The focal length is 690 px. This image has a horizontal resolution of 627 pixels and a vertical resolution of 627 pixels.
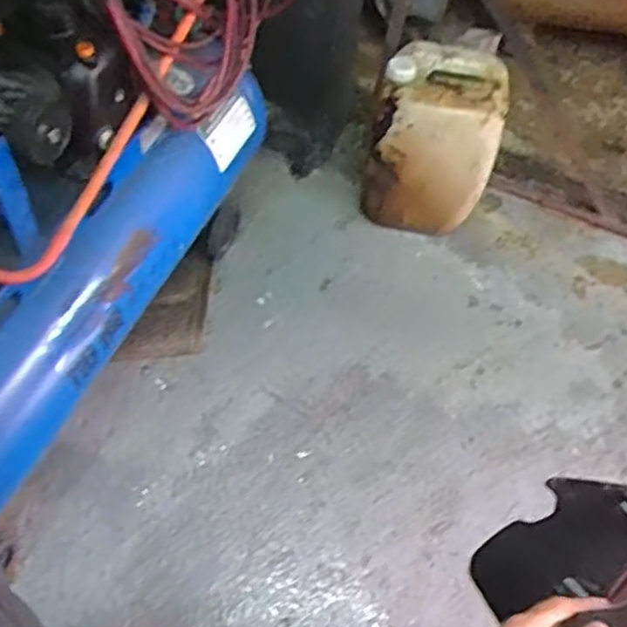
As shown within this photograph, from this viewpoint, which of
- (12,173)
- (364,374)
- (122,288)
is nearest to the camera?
(12,173)

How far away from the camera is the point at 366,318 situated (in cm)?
189.9

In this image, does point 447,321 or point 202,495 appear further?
point 447,321

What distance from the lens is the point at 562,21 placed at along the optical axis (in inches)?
93.45

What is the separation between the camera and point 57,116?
1047mm

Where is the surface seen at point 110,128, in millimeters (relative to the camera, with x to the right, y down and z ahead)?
(-382, -347, 1296)

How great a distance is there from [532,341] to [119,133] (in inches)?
46.36

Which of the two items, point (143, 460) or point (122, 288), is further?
point (143, 460)

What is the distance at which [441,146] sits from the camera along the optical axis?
5.608 feet

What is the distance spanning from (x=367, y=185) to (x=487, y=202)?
1.251 ft

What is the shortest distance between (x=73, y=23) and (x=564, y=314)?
1412 mm

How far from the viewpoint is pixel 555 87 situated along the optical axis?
2.413m

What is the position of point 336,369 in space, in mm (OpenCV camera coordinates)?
(58, 143, 1786)

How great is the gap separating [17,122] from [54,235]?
8.35 inches

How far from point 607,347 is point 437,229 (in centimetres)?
55.9

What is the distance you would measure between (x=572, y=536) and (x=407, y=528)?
616mm

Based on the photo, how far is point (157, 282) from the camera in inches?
56.87

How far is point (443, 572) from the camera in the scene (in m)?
1.484

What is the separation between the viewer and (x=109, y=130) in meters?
1.297

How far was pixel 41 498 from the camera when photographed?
1.587 metres

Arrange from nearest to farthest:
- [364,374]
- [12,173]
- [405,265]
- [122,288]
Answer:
[12,173]
[122,288]
[364,374]
[405,265]

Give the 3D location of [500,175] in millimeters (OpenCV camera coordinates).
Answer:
(611, -449, 2259)

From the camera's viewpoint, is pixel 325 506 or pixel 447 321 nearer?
pixel 325 506
